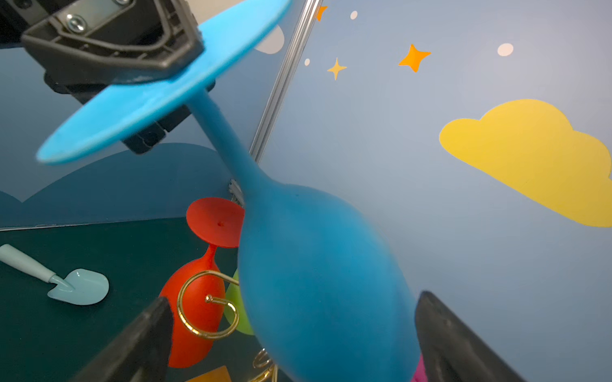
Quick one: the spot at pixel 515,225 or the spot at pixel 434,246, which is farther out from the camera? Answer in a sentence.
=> In terms of distance to the camera, between the spot at pixel 434,246 and the spot at pixel 515,225 the larger belongs to the spot at pixel 434,246.
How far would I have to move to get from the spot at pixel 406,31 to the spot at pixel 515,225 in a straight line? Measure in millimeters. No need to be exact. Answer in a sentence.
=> The real-world distance between the spot at pixel 406,31 and the spot at pixel 515,225 is approximately 408 millimetres.
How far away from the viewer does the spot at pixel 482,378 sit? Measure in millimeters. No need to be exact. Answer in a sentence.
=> Along the camera's viewing axis, the spot at pixel 482,378 is 72 millimetres out.
